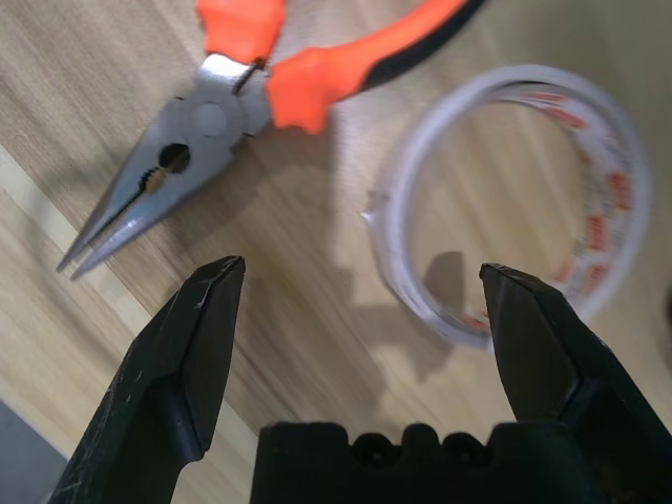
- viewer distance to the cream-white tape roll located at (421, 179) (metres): 0.138
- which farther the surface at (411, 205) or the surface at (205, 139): surface at (411, 205)
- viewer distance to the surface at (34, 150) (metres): 0.117
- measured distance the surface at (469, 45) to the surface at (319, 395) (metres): 0.127
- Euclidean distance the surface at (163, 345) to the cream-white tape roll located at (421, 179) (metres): 0.094
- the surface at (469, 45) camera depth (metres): 0.132
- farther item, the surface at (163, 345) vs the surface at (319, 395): surface at (319, 395)
